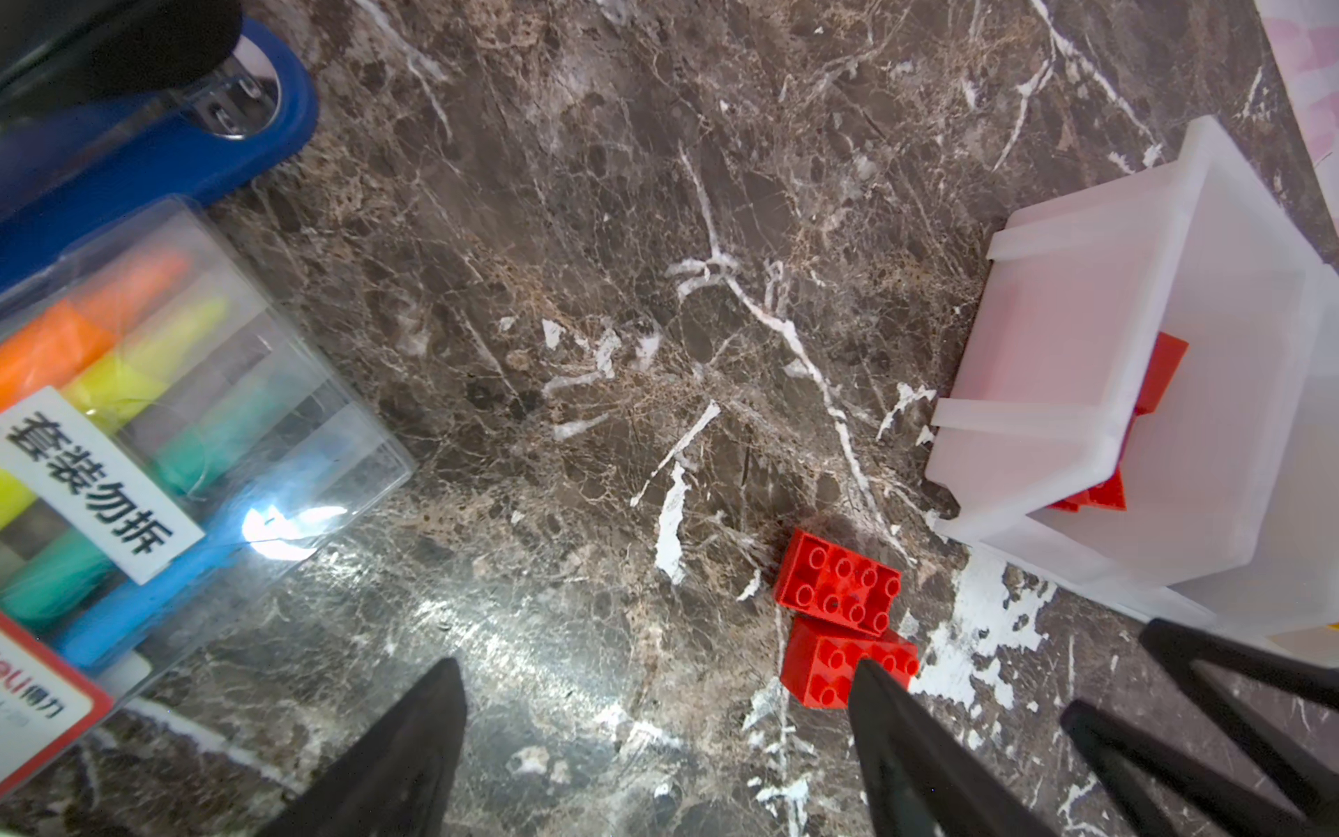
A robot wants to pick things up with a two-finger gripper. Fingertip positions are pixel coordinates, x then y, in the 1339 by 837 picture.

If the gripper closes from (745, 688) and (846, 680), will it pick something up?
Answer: Yes

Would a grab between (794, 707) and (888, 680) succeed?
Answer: No

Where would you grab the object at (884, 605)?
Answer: [[771, 703], [858, 526]]

